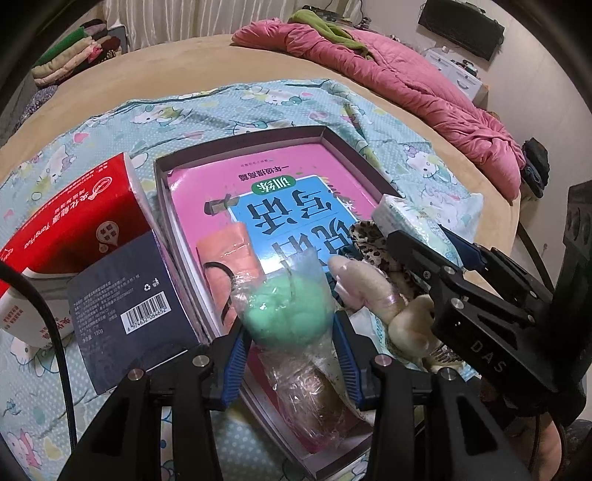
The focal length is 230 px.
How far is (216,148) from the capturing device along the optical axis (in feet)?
0.71

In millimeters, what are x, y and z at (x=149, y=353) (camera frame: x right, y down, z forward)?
(-69, 45, 86)

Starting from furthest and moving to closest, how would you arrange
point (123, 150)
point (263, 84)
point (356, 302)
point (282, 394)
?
point (263, 84) → point (123, 150) → point (356, 302) → point (282, 394)

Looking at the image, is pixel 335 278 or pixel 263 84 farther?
pixel 263 84

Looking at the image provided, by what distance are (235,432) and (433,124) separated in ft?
2.51

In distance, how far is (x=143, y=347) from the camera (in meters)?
0.09

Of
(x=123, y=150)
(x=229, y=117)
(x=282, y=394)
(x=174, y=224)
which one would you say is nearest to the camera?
(x=282, y=394)

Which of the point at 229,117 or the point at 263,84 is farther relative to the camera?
the point at 263,84

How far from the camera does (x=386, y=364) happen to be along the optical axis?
7.1 cm

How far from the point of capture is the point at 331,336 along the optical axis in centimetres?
11.1

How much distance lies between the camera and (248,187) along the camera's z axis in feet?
0.72

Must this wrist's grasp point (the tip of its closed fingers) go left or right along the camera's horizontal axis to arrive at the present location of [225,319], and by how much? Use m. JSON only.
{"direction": "left", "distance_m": 0.045}

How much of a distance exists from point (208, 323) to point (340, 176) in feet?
0.72

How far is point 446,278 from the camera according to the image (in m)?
0.10

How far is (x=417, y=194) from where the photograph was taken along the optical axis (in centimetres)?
27.8

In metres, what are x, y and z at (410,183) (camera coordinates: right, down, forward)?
(0.172, -0.112, 0.291)

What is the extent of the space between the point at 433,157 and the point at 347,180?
0.25m

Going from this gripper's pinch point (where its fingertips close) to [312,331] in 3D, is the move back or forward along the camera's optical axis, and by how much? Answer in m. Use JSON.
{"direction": "back", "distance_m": 0.030}

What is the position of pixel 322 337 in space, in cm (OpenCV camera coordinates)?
(1.5, 3.9, 10.9)

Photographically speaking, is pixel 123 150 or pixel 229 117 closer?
pixel 123 150

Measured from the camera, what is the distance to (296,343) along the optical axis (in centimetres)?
9.9

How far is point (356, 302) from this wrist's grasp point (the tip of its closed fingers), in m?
0.04

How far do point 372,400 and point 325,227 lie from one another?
0.565ft

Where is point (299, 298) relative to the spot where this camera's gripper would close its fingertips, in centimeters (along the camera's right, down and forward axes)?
(0.3, -1.7, -2.9)

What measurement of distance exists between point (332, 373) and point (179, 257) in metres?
0.13

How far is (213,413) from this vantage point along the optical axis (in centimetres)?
12.9

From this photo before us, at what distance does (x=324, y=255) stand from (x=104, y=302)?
17.2cm
